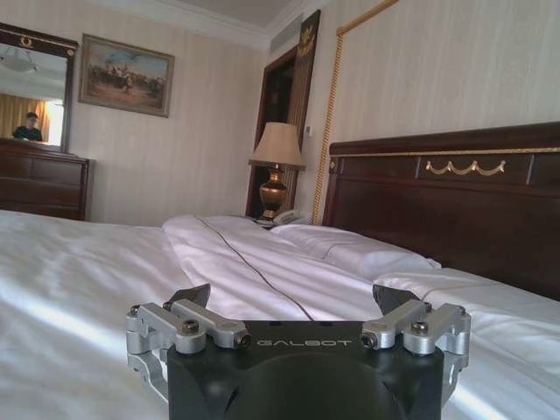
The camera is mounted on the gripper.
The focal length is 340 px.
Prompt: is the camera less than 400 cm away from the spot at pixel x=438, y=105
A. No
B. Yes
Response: B

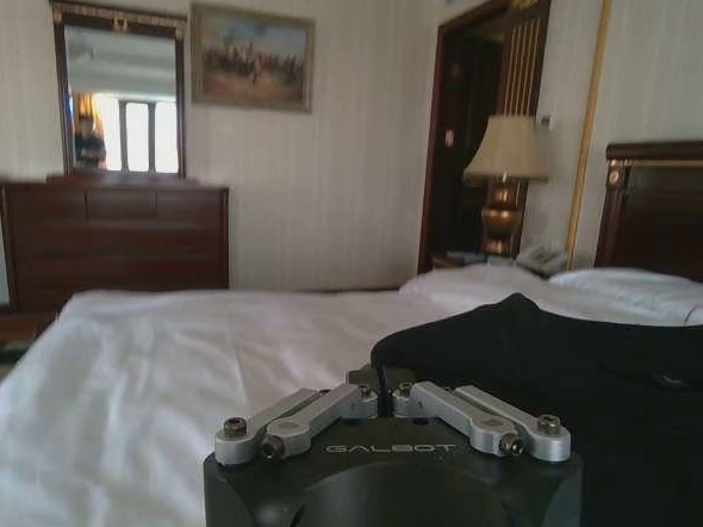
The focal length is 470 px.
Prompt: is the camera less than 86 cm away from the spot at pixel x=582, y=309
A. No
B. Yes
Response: A

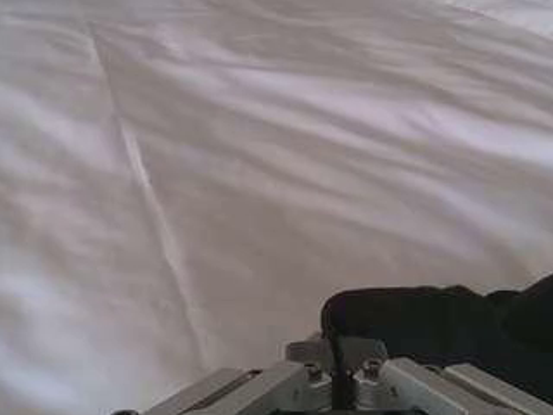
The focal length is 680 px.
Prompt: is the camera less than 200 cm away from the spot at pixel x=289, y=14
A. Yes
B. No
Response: A

